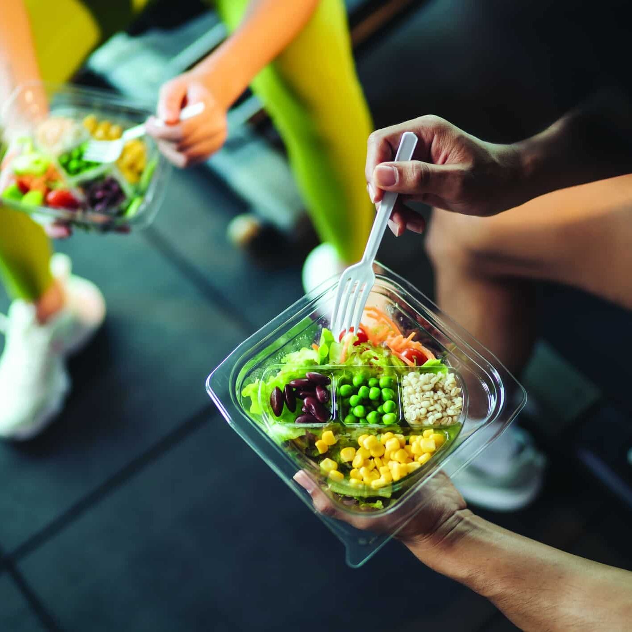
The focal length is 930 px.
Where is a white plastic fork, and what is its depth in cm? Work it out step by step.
Location: (364, 268)
Edges: (335, 338), (411, 133)
Apparent size = sqrt((411 - 335)^2 + (338 - 133)^2) = 219 px
Physical size: about 15.7 cm
Depth = focal length * physical size / apparent size = 930 * 15.7 / 219 = 66.7 cm
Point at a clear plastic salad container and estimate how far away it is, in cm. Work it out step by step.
Location: (366, 404)
Edges: (209, 394), (515, 415)
Apparent size = sqrt((515 - 209)^2 + (415 - 394)^2) = 307 px
Physical size: about 21.7 cm
Depth = focal length * physical size / apparent size = 930 * 21.7 / 307 = 65.7 cm
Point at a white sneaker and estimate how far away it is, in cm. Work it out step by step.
Location: (506, 480)
Edges: (465, 499), (544, 456)
Apparent size = sqrt((544 - 465)^2 + (499 - 456)^2) = 90 px
Physical size: about 10.0 cm
Depth = focal length * physical size / apparent size = 930 * 10.0 / 90 = 103.3 cm
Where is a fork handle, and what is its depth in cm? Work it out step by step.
Location: (389, 200)
Edges: (366, 262), (411, 132)
Apparent size = sqrt((411 - 366)^2 + (262 - 132)^2) = 138 px
Physical size: about 9.4 cm
Depth = focal length * physical size / apparent size = 930 * 9.4 / 138 = 63.3 cm
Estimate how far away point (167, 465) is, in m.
1.130
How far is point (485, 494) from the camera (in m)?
1.042
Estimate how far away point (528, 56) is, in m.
0.748
